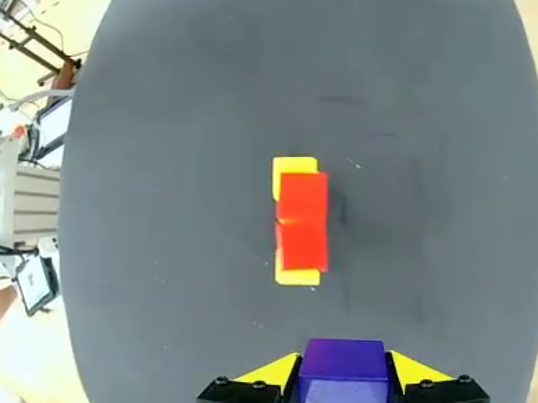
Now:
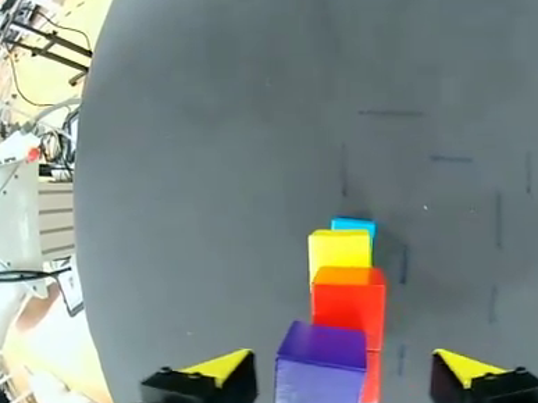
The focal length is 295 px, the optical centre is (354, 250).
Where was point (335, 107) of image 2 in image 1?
[296, 95]
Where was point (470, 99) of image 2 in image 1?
[397, 92]
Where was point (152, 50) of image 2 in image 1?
[151, 42]
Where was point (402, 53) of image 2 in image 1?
[348, 58]
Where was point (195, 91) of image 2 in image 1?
[187, 77]
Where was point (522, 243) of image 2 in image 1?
[440, 198]
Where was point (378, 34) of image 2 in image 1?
[332, 44]
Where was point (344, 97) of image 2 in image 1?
[303, 88]
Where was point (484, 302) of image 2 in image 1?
[412, 245]
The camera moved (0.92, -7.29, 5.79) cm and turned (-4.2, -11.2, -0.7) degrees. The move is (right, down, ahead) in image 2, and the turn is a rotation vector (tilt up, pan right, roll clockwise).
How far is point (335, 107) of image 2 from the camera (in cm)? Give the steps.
In image 1: (296, 95)
Lens distortion: too large to triangulate
Depth ~ 21.5 cm
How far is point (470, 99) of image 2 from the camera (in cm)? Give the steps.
In image 1: (397, 92)
Lens distortion: too large to triangulate
Depth ~ 21.0 cm
